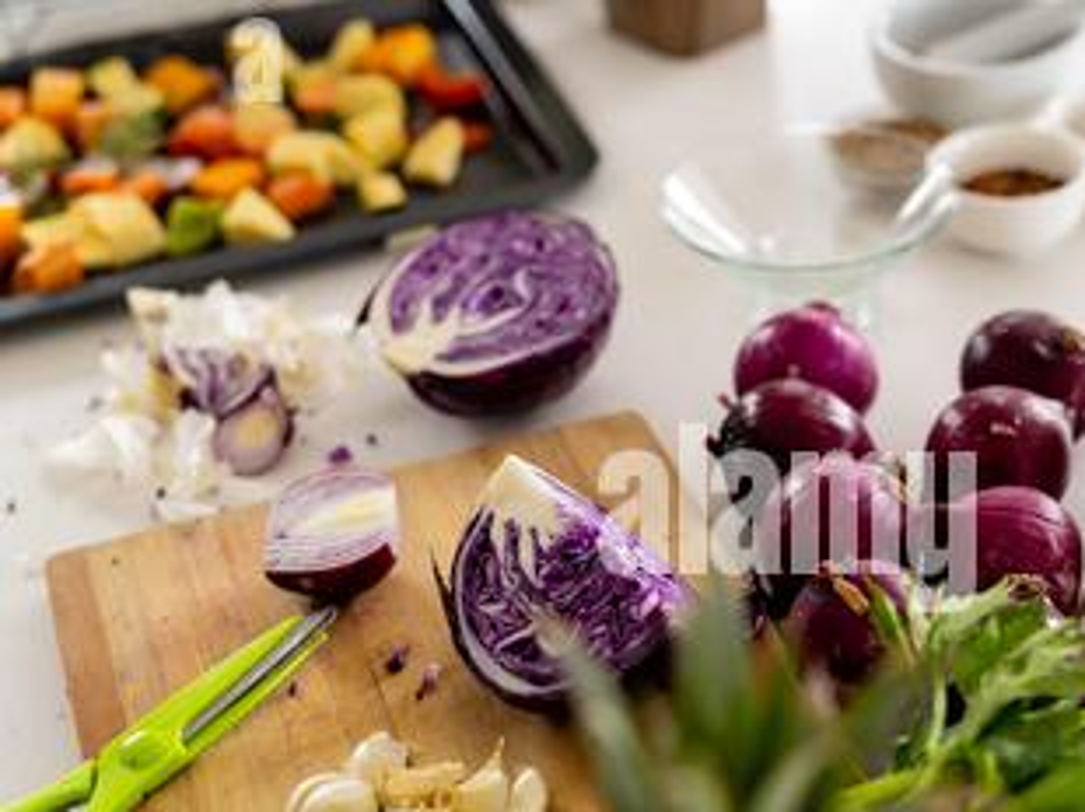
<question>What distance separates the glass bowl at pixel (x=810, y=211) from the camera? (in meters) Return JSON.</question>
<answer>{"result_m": 1.510}</answer>
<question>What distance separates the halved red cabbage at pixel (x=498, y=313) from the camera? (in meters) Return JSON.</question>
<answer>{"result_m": 1.375}</answer>
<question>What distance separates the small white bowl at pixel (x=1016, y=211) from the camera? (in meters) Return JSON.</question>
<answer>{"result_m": 1.470}</answer>
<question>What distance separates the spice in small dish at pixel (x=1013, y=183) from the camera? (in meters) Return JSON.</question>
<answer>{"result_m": 1.502}</answer>
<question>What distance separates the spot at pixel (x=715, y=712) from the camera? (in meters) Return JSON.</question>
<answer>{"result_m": 0.907}</answer>
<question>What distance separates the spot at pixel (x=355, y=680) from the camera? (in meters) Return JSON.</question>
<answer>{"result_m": 1.238}</answer>
